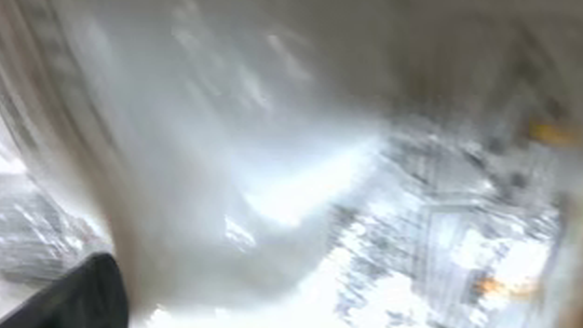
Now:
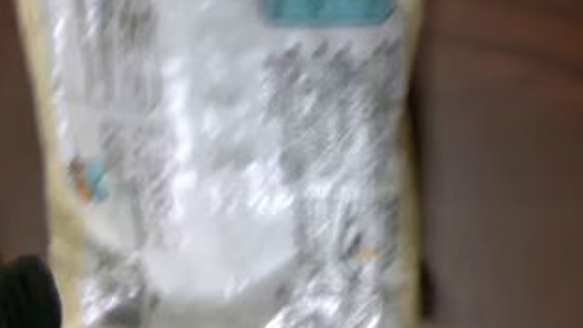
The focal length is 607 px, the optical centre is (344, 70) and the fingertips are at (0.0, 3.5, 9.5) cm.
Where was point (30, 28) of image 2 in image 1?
out of view
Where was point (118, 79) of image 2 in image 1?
out of view
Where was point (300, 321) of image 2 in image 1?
[386, 260]
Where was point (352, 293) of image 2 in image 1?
[504, 207]
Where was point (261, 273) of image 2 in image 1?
[304, 182]
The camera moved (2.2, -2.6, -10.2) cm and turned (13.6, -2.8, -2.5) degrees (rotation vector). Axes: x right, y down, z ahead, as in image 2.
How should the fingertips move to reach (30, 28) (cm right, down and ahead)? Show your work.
Same point in image 1: out of view, so can't triangulate
Estimated depth: about 16.9 cm
Right of the camera = (x - centre x) * depth / focal length = (30 - 344) * 16.9 / 607 = -8.7 cm
Down from the camera = (y - centre y) * depth / focal length = (28 - 70) * 16.9 / 607 = -1.2 cm
Offset = (right, down, depth) - fingertips = (-8.7, -1.2, 16.9) - (0.0, 3.5, 9.5) = (-8.7, -4.7, 7.4) cm
Would the fingertips close on that exact spot? no
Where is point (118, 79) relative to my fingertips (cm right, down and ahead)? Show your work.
Same point in image 1: out of view, so can't triangulate
Estimated depth: about 16.3 cm
Right of the camera = (x - centre x) * depth / focal length = (118 - 344) * 16.3 / 607 = -6.1 cm
Down from the camera = (y - centre y) * depth / focal length = (79 - 70) * 16.3 / 607 = 0.2 cm
Offset = (right, down, depth) - fingertips = (-6.1, 0.2, 16.3) - (0.0, 3.5, 9.5) = (-6.1, -3.3, 6.8) cm
Would the fingertips close on that exact spot? no
